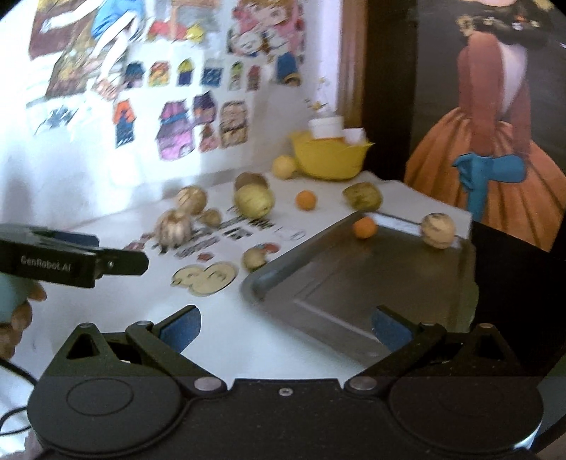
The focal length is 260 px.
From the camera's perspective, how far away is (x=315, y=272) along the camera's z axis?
0.291m

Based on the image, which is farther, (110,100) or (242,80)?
(242,80)

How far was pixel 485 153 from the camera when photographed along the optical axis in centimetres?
60.7

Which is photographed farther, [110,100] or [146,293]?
[110,100]

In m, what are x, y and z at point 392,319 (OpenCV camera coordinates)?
(0.045, 0.032, 0.102)

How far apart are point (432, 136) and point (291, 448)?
0.908 metres

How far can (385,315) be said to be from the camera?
108mm

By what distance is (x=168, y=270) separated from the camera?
277 mm

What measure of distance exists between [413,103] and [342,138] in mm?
368

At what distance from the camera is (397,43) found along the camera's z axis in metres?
0.639

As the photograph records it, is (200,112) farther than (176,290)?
Yes

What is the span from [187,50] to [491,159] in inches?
33.46

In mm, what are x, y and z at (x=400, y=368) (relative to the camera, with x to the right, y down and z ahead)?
(30, 33, 60)

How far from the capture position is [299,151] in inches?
23.69

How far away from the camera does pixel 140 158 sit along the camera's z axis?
39.3 cm

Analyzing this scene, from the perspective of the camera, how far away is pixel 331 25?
0.571 meters

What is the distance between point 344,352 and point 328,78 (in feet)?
2.400
